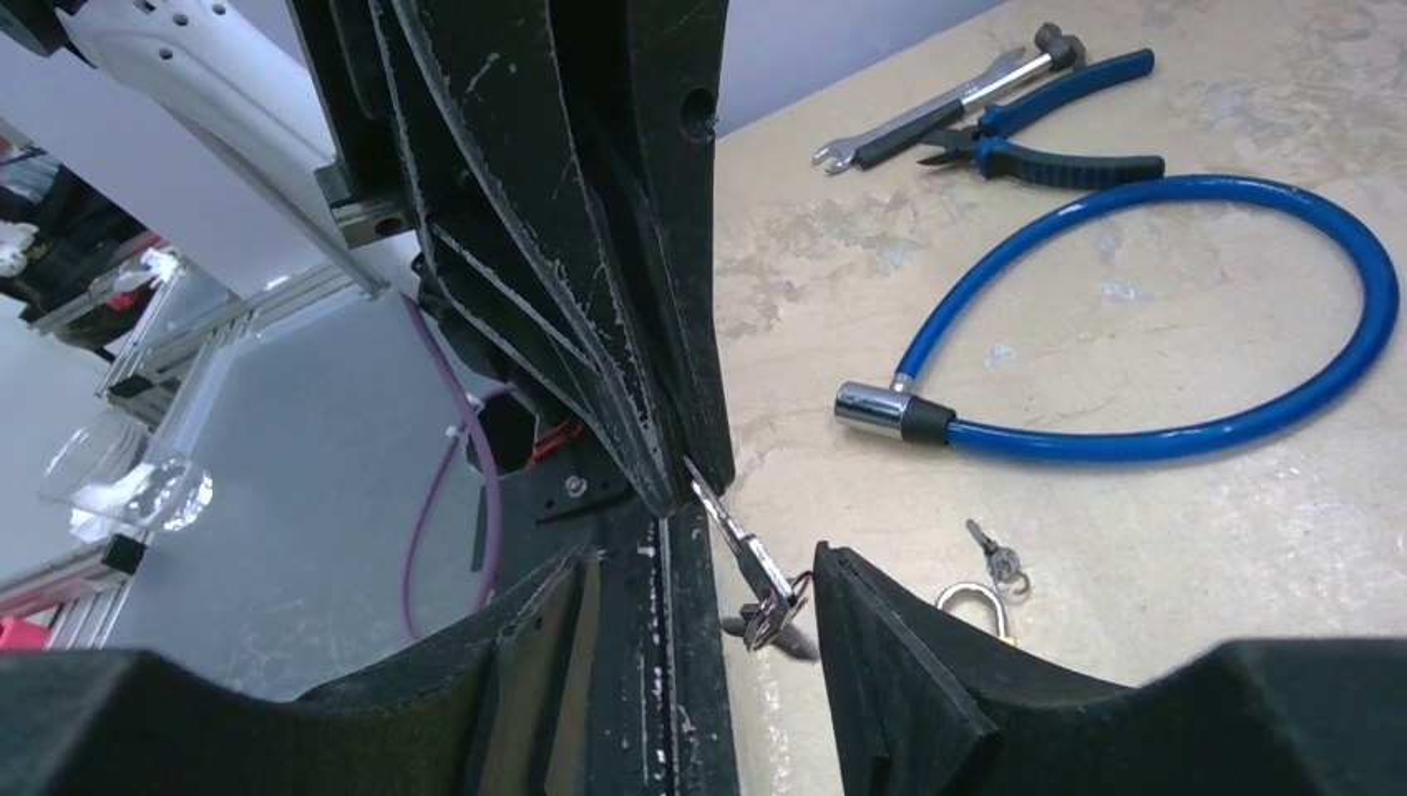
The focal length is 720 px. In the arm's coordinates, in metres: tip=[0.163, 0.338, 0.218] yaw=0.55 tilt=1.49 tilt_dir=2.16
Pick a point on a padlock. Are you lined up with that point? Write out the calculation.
Padlock: pixel (964, 587)
Where the gripper would land if lowered vertically: (741, 570)
Gap right in the picture ≈ 0.034 m
Gap up in the picture ≈ 0.063 m, after correcting for the viewing angle (in raw pixels, the point is below the landing spot)
Picture right, in the arm's axes = (cos(yaw), sin(yaw)) = (cos(0.55), sin(0.55)) = (0.853, 0.523)
Picture up, in the arm's axes = (-sin(yaw), cos(yaw)) = (-0.523, 0.853)
Move = gap right × picture right + gap up × picture up = 0.034 × (0.853, 0.523) + 0.063 × (-0.523, 0.853) = (-0.004, 0.072) m
Target = tip + move = (0.163, 0.338) + (-0.004, 0.072) = (0.159, 0.410) m
Distance to move = √((-0.004)² + 0.072²) = 0.072 m
Lined up (within 0.02 m)? 0.072 ≥ 0.02, so no
